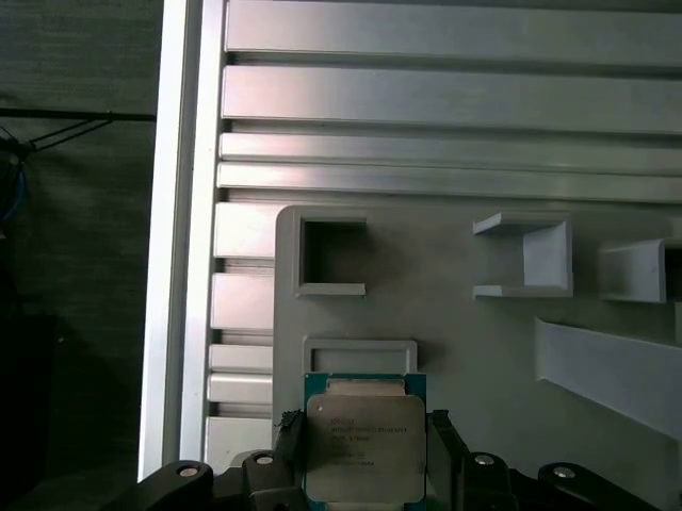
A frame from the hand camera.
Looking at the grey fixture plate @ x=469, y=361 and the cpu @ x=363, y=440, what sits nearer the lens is the cpu.
